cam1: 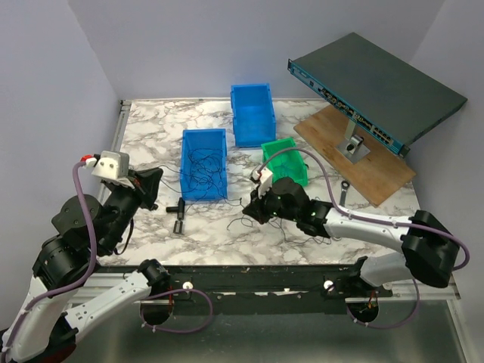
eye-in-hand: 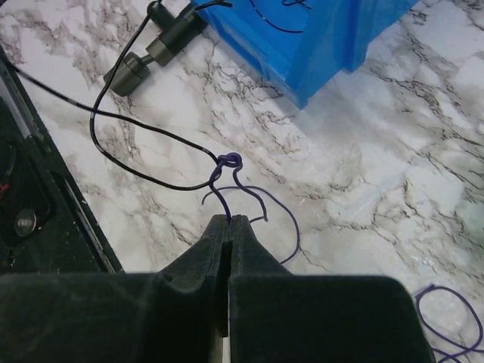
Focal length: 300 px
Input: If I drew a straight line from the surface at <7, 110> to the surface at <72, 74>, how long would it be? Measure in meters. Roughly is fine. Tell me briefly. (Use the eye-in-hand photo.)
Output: It comes to 0.10 meters.
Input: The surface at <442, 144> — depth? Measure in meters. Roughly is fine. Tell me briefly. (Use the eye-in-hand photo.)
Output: The camera is 0.23 meters from the surface at <442, 144>.
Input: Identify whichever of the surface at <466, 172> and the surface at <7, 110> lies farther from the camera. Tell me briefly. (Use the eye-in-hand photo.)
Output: That's the surface at <7, 110>.
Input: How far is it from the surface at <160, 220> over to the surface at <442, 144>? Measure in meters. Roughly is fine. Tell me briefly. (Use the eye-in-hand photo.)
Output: Approximately 0.25 meters.
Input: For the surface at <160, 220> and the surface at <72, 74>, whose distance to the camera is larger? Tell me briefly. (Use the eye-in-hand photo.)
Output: That's the surface at <72, 74>.
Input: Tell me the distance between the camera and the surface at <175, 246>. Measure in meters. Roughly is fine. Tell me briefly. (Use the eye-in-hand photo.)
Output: I'd estimate 0.28 meters.
